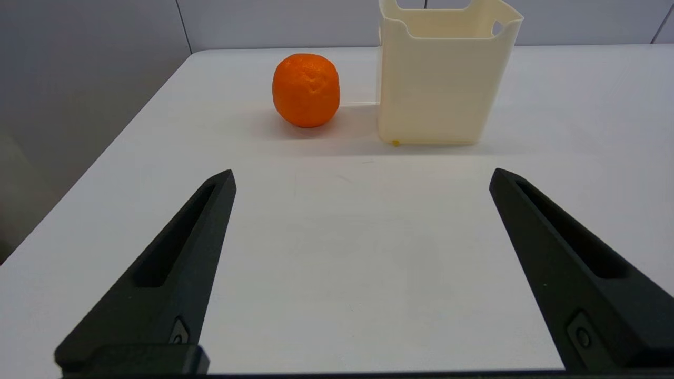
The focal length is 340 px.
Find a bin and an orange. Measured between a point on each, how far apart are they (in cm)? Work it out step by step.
Bin: at (437, 89), depth ~ 31.5 cm
Orange: at (306, 90), depth ~ 34.1 cm
Gap across the image ~ 12.5 cm
Depth gap = 34.1 - 31.5 = 2.6 cm
Distance = sqrt(gap across the image**2 + depth gap**2) = sqrt(12.5**2 + 2.6**2) = 12.8 cm
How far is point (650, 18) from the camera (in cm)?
56.3
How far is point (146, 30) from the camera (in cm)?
56.2
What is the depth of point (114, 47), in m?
0.580
